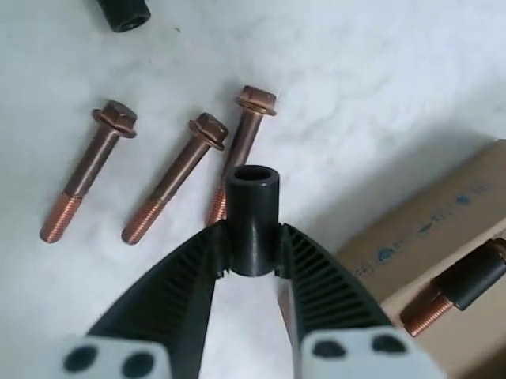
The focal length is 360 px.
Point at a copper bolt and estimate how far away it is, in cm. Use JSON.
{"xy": [209, 132], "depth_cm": 16.4}
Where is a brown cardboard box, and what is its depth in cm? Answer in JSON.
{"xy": [417, 241], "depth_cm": 17.0}
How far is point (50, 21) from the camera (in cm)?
15.7
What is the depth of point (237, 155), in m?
0.171
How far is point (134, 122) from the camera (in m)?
0.162
